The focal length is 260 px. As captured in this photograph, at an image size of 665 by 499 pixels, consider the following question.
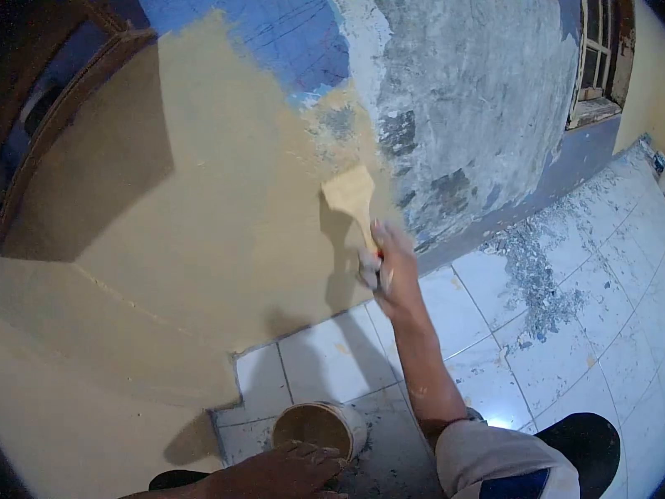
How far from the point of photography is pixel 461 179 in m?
0.471

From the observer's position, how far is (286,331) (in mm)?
748

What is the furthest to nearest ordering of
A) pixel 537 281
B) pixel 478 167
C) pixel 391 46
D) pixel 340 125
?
pixel 537 281 > pixel 478 167 > pixel 340 125 > pixel 391 46

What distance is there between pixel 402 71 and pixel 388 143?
118mm

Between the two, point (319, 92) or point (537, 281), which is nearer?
point (319, 92)

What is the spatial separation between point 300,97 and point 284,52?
64 millimetres

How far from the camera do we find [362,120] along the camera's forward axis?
0.321m

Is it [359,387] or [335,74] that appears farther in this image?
[359,387]

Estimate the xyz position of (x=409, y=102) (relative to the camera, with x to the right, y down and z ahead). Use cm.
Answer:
(11.0, -21.1, 31.2)

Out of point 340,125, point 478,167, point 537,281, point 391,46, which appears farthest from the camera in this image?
point 537,281

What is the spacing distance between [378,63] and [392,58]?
2.1cm

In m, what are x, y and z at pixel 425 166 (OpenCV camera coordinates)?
(0.164, -0.149, 0.419)

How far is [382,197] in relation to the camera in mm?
446

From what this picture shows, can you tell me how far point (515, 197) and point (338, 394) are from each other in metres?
0.758

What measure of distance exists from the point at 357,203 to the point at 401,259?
0.111 meters

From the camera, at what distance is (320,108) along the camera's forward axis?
29.2 centimetres

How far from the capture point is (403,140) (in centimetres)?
36.5

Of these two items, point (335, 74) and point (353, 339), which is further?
point (353, 339)

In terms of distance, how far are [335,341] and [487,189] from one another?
58.3cm

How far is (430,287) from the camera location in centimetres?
72.1

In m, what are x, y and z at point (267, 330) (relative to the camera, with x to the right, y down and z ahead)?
(-0.195, 0.241, 0.723)

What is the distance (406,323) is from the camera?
0.988 feet

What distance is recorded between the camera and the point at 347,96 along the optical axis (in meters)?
0.288
